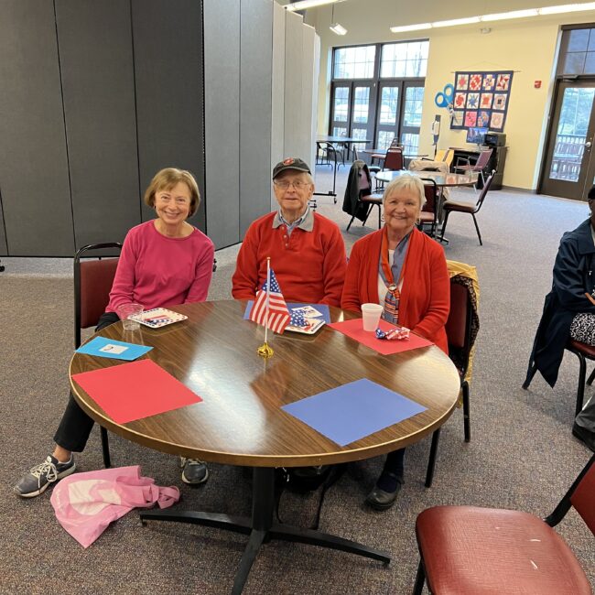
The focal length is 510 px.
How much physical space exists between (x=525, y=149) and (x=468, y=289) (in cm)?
972

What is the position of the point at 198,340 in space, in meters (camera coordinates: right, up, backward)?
(-0.33, -0.15, -1.71)

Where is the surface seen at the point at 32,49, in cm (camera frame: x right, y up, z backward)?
(-236, 221, -454)

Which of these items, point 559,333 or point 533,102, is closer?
point 559,333

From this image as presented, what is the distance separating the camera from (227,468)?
7.32ft

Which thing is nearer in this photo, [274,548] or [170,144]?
[274,548]

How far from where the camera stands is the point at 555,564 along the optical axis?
4.00ft

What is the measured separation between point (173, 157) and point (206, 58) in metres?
0.99

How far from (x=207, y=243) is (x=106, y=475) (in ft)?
3.56

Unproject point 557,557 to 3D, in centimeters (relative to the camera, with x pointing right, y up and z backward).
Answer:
(63, -63, -124)

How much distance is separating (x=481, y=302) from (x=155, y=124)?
347 cm

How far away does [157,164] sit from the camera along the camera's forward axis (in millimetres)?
5051

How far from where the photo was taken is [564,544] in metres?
1.29

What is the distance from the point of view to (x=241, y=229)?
6039 millimetres

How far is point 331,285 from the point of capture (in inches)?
96.1

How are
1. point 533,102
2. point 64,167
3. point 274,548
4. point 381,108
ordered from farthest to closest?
point 381,108 > point 533,102 > point 64,167 > point 274,548

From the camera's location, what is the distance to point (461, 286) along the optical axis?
2273mm

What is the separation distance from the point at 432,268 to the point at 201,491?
1332mm

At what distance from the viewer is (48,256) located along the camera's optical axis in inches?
201

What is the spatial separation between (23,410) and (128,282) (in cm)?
93

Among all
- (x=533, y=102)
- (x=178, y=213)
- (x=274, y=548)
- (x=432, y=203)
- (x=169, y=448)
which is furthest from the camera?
(x=533, y=102)

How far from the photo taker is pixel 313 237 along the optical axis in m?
2.40
